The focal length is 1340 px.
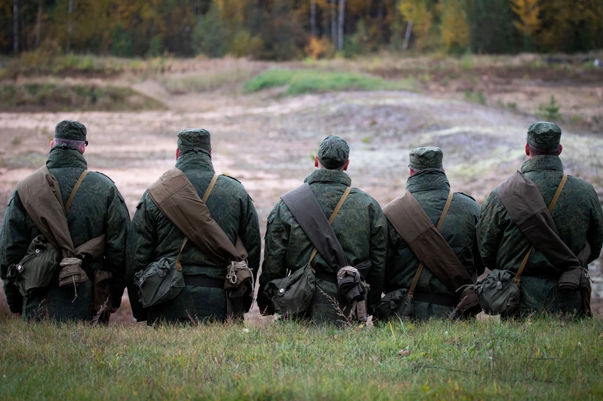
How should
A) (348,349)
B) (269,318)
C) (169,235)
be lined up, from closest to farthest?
(348,349) < (169,235) < (269,318)

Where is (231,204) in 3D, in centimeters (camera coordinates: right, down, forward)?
(-58, 4, 1114)

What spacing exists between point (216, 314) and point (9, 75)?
68859 mm

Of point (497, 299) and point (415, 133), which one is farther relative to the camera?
point (415, 133)

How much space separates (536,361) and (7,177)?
83.5 ft

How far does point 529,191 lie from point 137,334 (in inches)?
129

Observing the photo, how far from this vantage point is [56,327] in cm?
1043

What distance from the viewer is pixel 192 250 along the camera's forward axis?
1097 centimetres

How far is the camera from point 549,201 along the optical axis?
35.2ft

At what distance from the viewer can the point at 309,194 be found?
10.9 m

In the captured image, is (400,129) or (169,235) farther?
(400,129)

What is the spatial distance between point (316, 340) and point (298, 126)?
45113mm

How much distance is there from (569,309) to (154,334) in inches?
132

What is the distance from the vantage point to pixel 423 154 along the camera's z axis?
11430 millimetres

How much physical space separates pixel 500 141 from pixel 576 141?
2230 mm

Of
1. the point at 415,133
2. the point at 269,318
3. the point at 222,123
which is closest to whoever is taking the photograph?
the point at 269,318

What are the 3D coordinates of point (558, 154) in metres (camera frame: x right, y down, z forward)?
(2.15, -0.39, 11.21)

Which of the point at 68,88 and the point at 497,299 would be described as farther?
the point at 68,88

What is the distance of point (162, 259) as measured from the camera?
10766 millimetres

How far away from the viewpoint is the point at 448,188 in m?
11.6

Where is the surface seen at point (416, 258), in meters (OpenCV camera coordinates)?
(0.97, 0.49, 11.25)

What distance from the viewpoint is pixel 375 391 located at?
7.32 meters

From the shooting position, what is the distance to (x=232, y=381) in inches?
303
